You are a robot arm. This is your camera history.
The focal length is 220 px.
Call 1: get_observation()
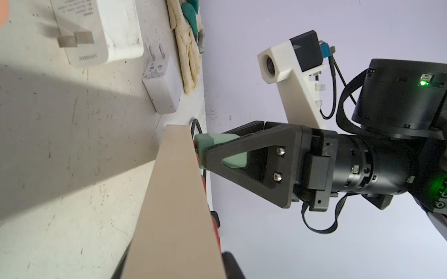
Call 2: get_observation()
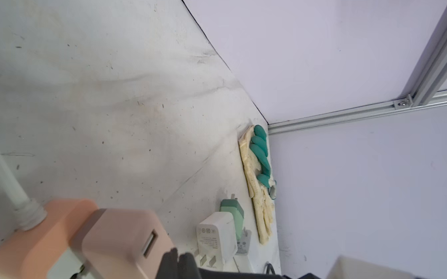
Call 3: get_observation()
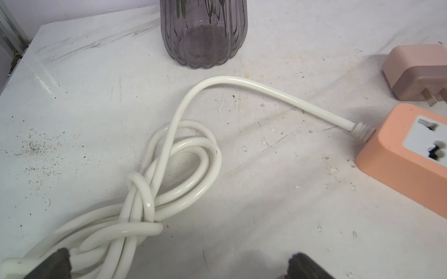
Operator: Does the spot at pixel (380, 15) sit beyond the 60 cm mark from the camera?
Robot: Nope
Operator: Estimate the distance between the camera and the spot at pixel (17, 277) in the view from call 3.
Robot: Its depth is about 12.2 cm.
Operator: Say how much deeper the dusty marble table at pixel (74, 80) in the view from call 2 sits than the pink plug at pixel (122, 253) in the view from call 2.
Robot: By about 5.6 cm.
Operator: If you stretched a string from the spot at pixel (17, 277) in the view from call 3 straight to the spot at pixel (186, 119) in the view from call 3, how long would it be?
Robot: 17.3 cm or so.
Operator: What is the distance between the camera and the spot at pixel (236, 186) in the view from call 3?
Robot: The spot at pixel (236, 186) in the view from call 3 sits about 18.6 cm away.
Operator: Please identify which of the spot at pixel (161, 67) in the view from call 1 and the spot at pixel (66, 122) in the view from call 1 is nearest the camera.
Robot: That's the spot at pixel (66, 122) in the view from call 1.
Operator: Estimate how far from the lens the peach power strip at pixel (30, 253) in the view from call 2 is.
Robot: About 9.0 cm.
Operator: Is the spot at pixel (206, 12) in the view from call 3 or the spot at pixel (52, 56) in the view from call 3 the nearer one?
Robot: The spot at pixel (206, 12) in the view from call 3 is closest.
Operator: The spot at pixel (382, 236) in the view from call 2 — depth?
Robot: About 69.8 cm from the camera.
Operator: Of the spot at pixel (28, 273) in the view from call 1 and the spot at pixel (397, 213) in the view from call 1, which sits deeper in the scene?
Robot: The spot at pixel (397, 213) in the view from call 1 is more distant.
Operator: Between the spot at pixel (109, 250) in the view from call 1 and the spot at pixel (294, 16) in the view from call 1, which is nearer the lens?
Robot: The spot at pixel (109, 250) in the view from call 1 is closest.
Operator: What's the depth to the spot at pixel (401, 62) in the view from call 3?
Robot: Close to 23.4 cm.
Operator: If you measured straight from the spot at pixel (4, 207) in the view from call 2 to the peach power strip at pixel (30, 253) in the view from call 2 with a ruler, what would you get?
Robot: Around 3.6 cm, point to point.
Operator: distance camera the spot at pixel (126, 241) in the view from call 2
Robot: About 10.0 cm.
